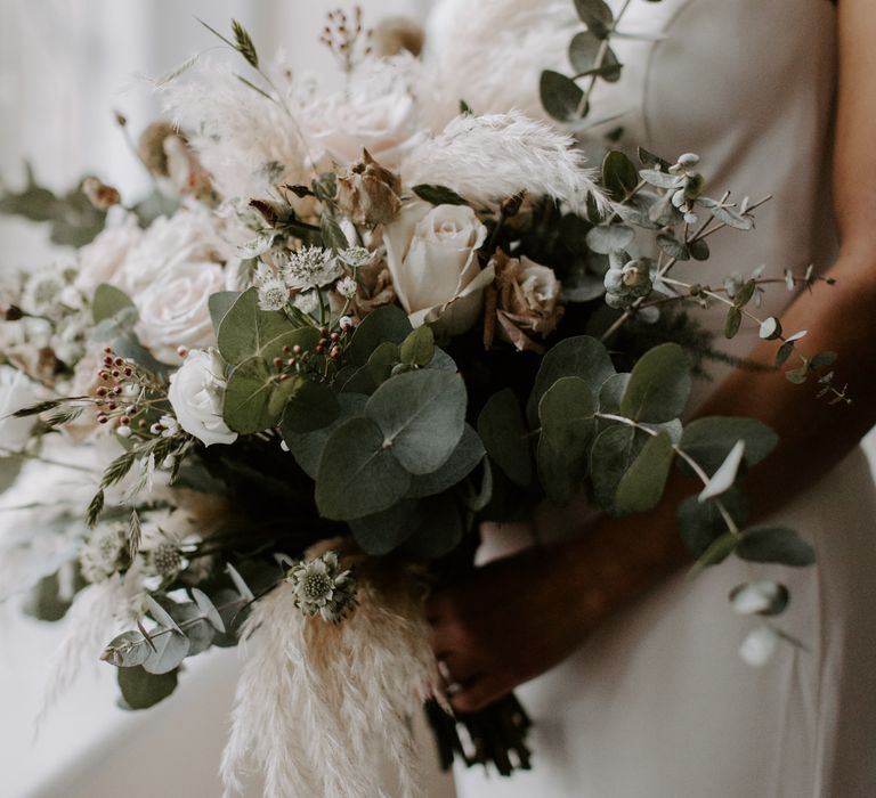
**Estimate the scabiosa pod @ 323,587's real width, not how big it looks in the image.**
2.8 cm

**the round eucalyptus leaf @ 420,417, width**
4.6 cm

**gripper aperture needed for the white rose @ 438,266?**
4.9 cm

